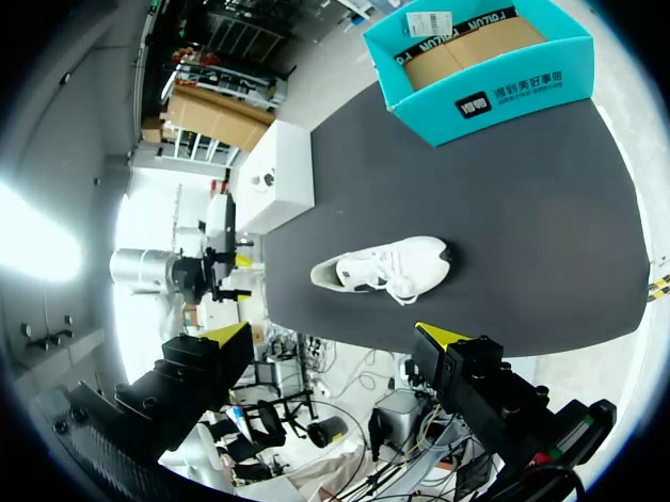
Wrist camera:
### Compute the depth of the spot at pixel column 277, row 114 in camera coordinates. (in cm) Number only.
301.2

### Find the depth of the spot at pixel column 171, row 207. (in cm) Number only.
391.0

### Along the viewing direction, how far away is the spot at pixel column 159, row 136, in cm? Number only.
339.4

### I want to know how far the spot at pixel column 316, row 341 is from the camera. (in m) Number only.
1.867

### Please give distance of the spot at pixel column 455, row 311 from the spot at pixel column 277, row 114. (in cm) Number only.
365.7

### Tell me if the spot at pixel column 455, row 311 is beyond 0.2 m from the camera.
Yep

